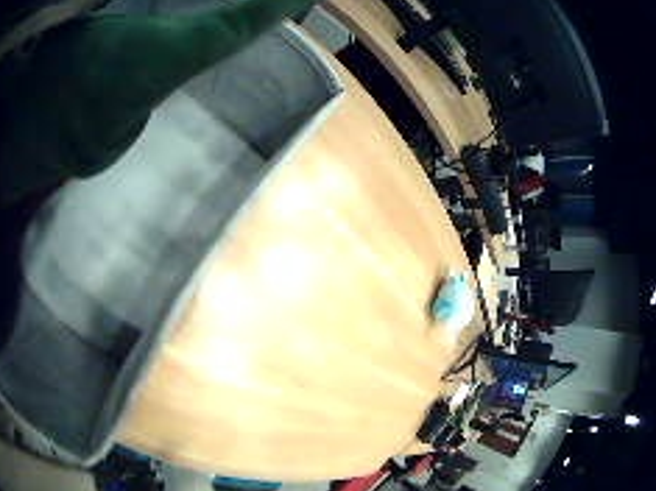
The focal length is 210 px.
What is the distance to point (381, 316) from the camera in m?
0.390

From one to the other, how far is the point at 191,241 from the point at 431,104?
0.526 meters

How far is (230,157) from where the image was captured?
0.710ft

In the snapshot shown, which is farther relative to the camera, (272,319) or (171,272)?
(272,319)

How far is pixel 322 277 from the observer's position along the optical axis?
0.315m

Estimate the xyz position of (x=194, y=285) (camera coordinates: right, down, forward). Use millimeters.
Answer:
(-63, 19, 86)

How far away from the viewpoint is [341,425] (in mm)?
355

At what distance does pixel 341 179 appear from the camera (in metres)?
0.332

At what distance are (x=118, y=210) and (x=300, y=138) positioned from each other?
0.682ft

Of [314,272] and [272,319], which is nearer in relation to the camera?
[272,319]

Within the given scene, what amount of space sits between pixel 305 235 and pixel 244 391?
0.249 metres

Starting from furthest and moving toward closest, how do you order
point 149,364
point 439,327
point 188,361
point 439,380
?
1. point 439,380
2. point 439,327
3. point 188,361
4. point 149,364

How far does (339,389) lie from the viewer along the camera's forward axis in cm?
34.3

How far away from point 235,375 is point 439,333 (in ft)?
1.642

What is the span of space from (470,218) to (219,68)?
130.5 centimetres

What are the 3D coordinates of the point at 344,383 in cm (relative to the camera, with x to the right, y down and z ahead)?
(3.7, 25.8, 34.9)

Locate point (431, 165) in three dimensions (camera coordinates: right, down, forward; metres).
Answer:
(0.757, -0.568, 1.388)

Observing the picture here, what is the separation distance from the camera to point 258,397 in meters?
0.260

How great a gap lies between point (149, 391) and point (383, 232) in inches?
17.90

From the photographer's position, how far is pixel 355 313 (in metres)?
0.354

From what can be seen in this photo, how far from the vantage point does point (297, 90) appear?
14.5 centimetres

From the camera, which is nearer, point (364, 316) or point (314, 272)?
point (314, 272)

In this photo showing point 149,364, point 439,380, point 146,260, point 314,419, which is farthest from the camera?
point 439,380
